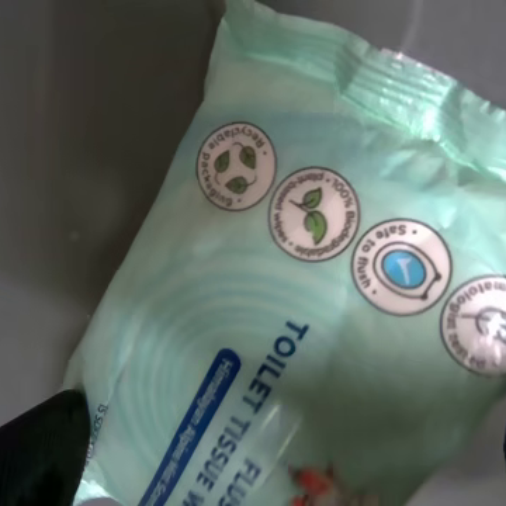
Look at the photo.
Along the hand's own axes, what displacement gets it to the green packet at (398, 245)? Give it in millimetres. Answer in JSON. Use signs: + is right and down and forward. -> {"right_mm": 20, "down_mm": -38, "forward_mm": 2}
